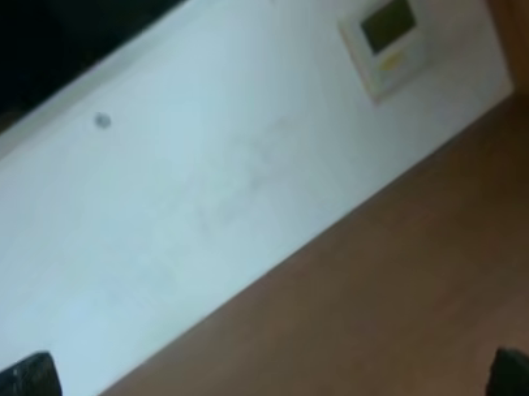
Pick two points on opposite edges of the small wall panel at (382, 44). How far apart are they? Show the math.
True size ≈ 13.3 cm
Endpoints: (354, 65), (428, 11)
Size in pixels = √((428 − 354)² + (65 − 11)²) = 92 px
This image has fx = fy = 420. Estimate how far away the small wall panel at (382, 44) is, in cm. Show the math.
Depth = focal length × true size / size in pixels = 420 × 13.3 / 92 = 60.7 cm
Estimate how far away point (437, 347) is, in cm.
41.6
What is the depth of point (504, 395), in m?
0.08
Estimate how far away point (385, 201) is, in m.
0.66
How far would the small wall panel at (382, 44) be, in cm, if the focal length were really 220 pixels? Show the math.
Depth = focal length × true size / size in pixels = 220 × 13.3 / 92 = 31.8 cm
